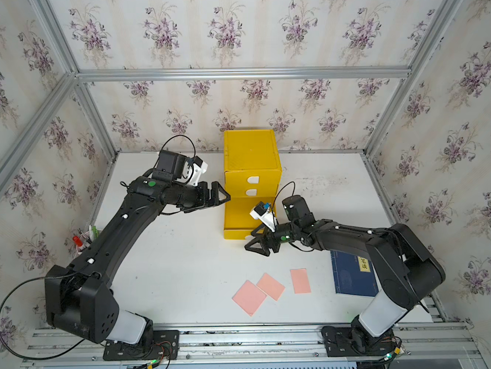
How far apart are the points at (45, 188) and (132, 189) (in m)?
0.463
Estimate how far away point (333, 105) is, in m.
1.106
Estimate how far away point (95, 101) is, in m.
1.054
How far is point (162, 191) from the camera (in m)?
0.567
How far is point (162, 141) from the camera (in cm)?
122.4
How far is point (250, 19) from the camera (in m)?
0.860
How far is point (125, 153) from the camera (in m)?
1.238
